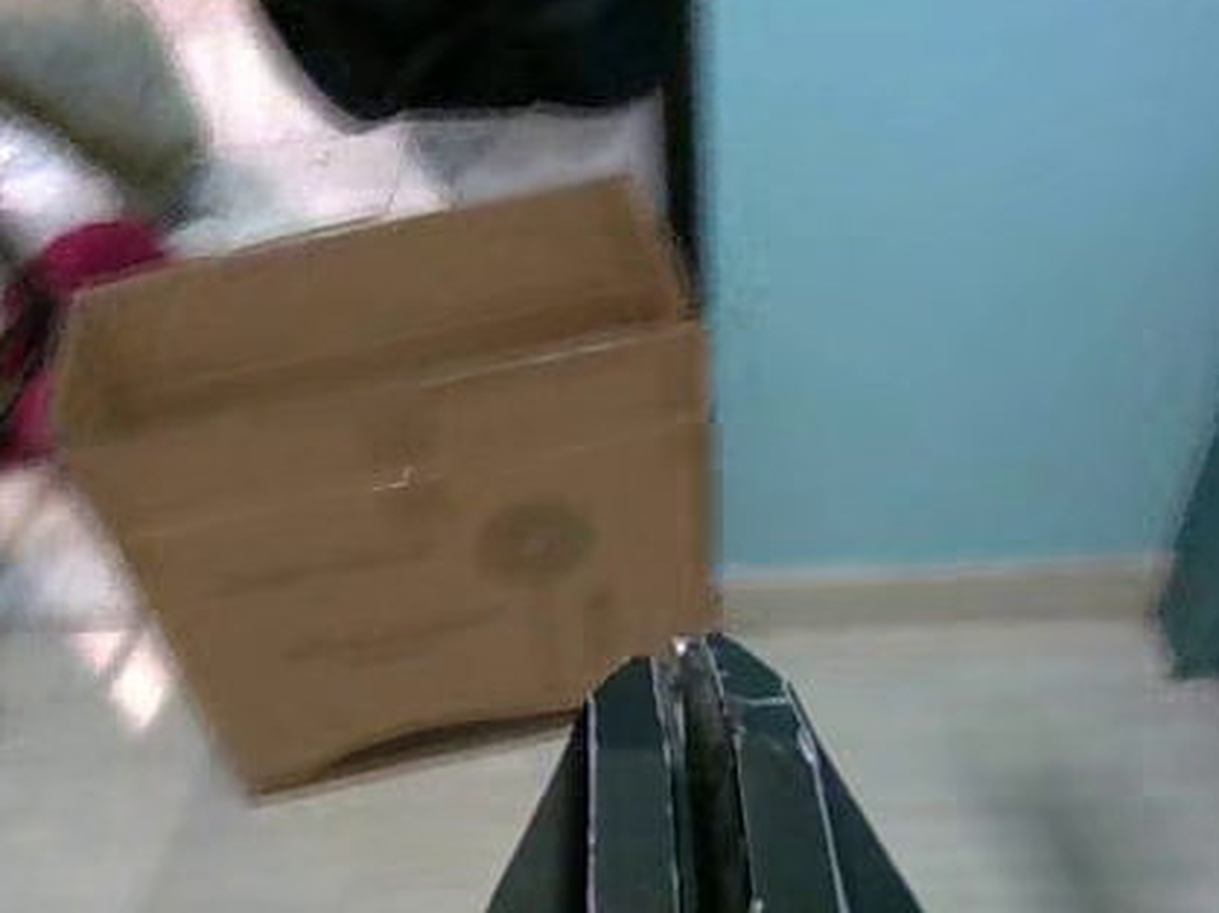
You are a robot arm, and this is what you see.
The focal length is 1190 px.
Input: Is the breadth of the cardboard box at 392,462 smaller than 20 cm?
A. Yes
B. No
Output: B
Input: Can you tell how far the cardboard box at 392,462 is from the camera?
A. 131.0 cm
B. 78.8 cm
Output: B
